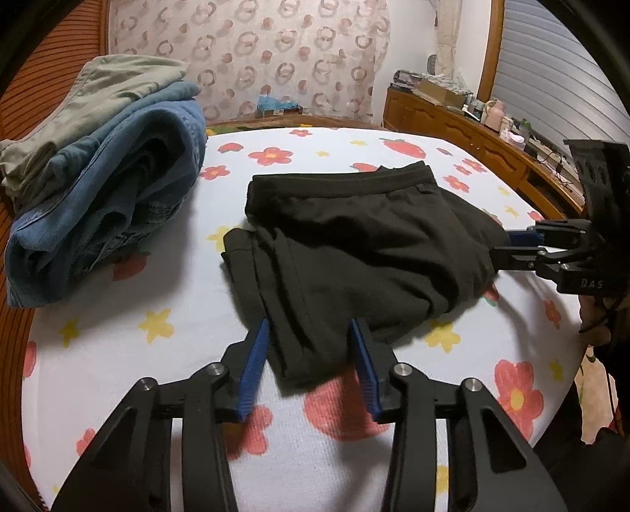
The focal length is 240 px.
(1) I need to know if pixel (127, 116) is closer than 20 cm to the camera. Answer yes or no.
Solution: Yes.
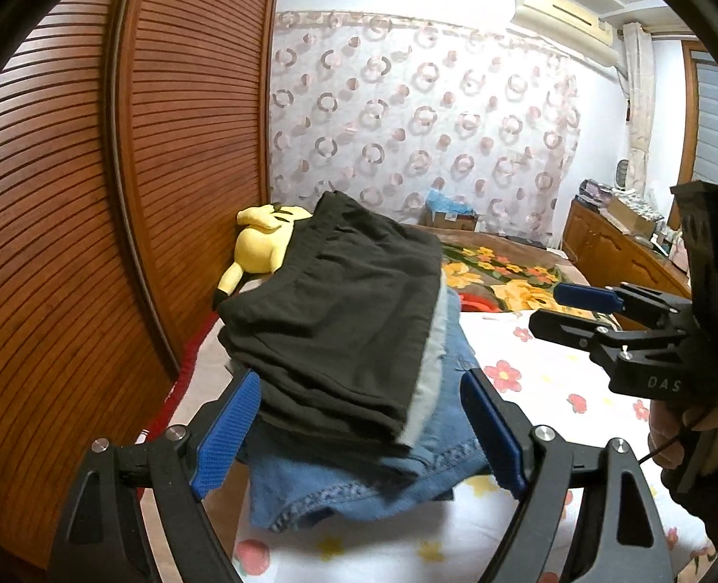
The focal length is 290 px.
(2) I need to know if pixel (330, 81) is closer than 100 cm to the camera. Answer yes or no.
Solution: No.
